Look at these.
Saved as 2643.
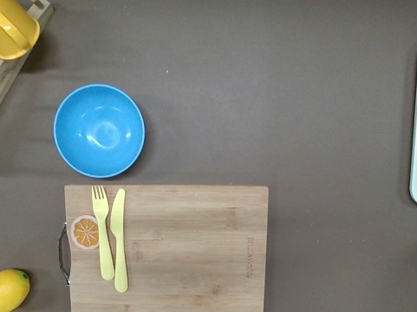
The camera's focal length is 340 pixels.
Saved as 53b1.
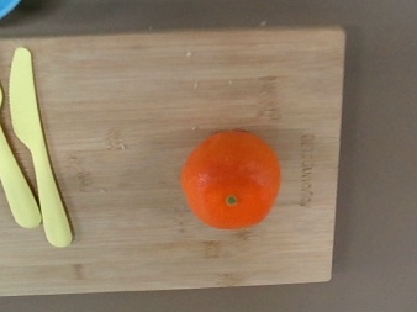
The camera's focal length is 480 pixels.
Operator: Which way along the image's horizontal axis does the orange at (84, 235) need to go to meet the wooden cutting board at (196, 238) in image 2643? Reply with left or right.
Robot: Right.
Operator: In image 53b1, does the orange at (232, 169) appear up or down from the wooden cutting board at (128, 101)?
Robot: Down.
